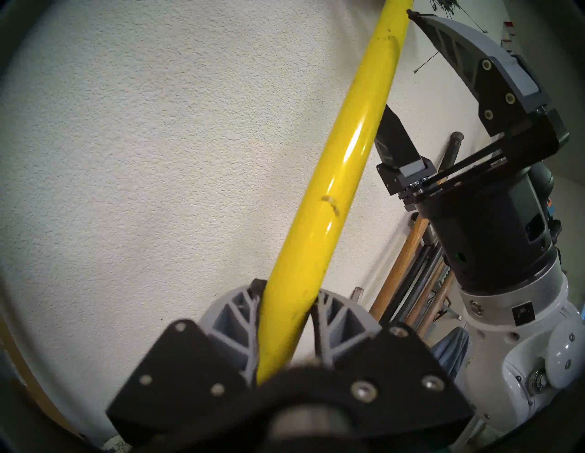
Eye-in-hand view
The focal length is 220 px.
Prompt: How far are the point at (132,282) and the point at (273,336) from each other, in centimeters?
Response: 25.8 centimeters or so.

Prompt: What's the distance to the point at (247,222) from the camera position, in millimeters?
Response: Depth: 337 millimeters.

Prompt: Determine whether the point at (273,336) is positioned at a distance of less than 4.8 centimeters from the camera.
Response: No.

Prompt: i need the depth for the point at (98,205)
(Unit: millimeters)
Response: The depth is 218 millimeters.

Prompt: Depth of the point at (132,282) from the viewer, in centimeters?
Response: 26.5 centimeters from the camera.

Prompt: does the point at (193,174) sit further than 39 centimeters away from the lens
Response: No.

